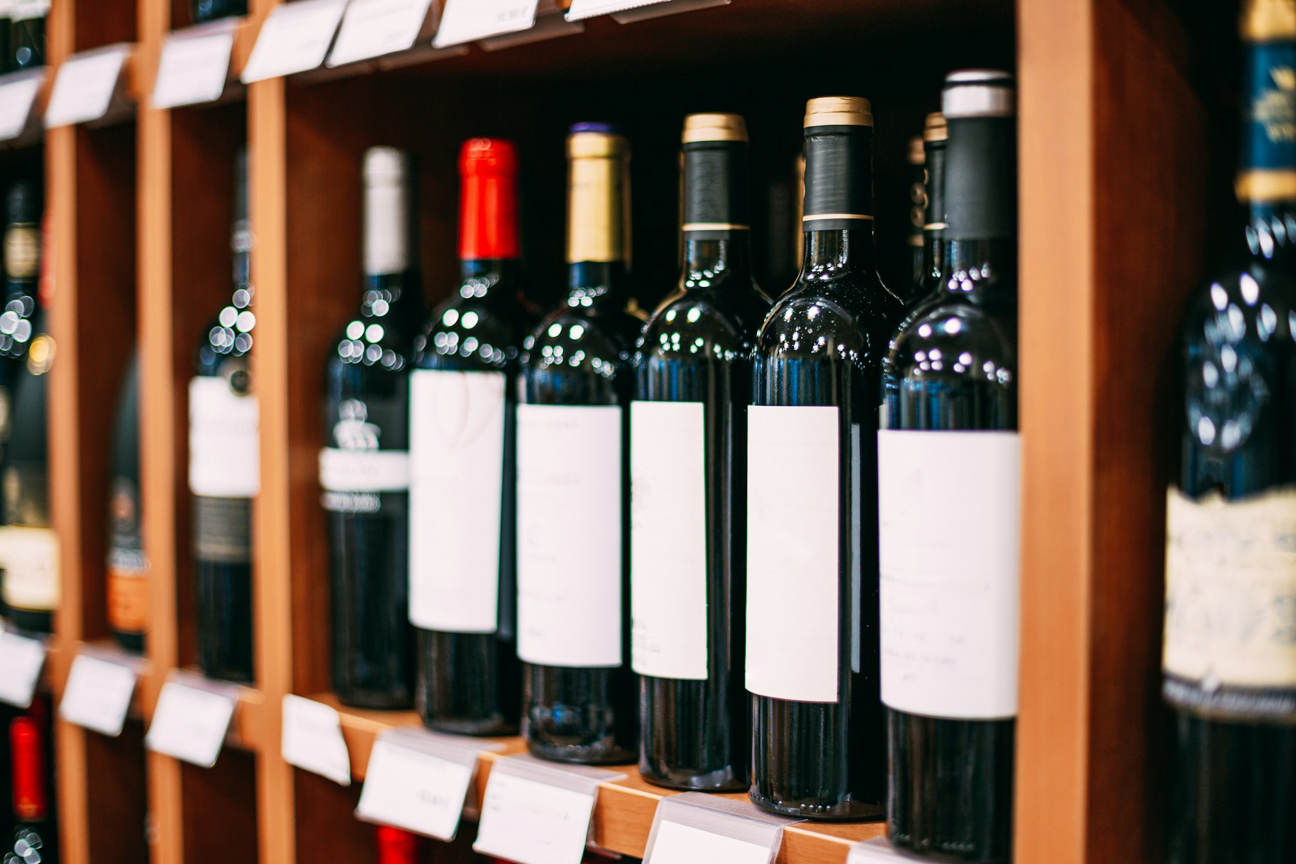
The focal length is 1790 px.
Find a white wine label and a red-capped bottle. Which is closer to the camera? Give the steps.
White wine label: pixel (793, 553), depth ≈ 75.5 cm
Red-capped bottle: pixel (466, 465), depth ≈ 87.5 cm
Comparison: 75.5 < 87.5
Closer to the camera: white wine label
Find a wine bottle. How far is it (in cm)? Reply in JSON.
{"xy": [955, 505], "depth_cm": 69.6}
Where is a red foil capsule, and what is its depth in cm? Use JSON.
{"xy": [487, 200], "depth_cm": 88.8}
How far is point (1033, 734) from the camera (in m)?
0.68
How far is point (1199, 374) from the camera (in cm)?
66.6
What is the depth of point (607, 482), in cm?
82.9
